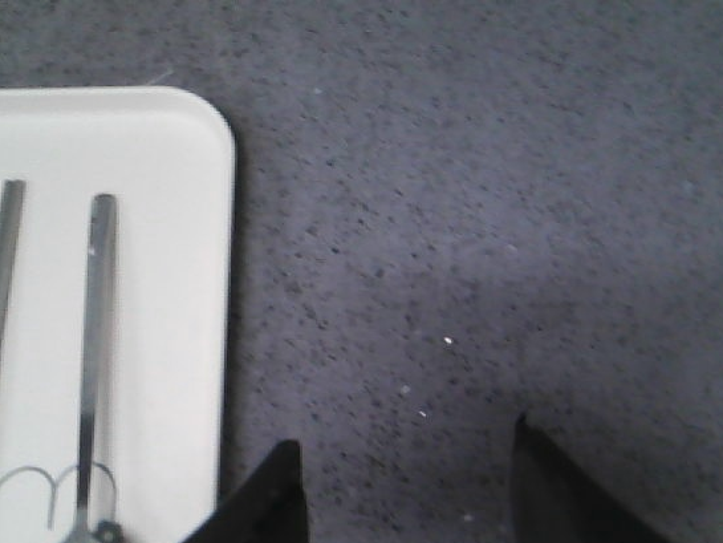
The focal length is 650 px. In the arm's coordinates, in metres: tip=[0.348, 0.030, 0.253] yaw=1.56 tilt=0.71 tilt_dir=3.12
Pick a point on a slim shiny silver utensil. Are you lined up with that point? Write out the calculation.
Slim shiny silver utensil: pixel (7, 226)
Where the gripper would land, going straight down: (411, 514)
Gap right in the image ~ -0.164 m
Gap up in the image ~ 0.116 m
Image right, in the arm's axes = (cos(yaw), sin(yaw)) = (cos(1.56), sin(1.56)) = (0.011, 1.000)
Image up, in the arm's axes = (-sin(yaw), cos(yaw)) = (-1.000, 0.011)
Move = gap right * image right + gap up * image up = -0.164 * (0.011, 1.000) + 0.116 * (-1.000, 0.011) = (-0.118, -0.163) m
Goal = tip + move = (0.348, 0.030) + (-0.118, -0.163) = (0.230, -0.133) m
Length of the move = sqrt((-0.118)**2 + (-0.163)**2) = 0.201 m
Lined up (within 0.02 m)? 0.201 >= 0.02, so no
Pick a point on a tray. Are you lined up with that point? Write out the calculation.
Tray: pixel (149, 145)
Where the gripper would land, going straight down: (411, 514)
Gap right in the image ~ -0.110 m
Gap up in the image ~ 0.154 m
Image right, in the arm's axes = (cos(yaw), sin(yaw)) = (cos(1.56), sin(1.56)) = (0.011, 1.000)
Image up, in the arm's axes = (-sin(yaw), cos(yaw)) = (-1.000, 0.011)
Move = gap right * image right + gap up * image up = -0.110 * (0.011, 1.000) + 0.154 * (-1.000, 0.011) = (-0.155, -0.108) m
Goal = tip + move = (0.348, 0.030) + (-0.155, -0.108) = (0.193, -0.078) m
Length of the move = sqrt((-0.155)**2 + (-0.108)**2) = 0.189 m
Lined up (within 0.02 m)? 0.189 >= 0.02, so no
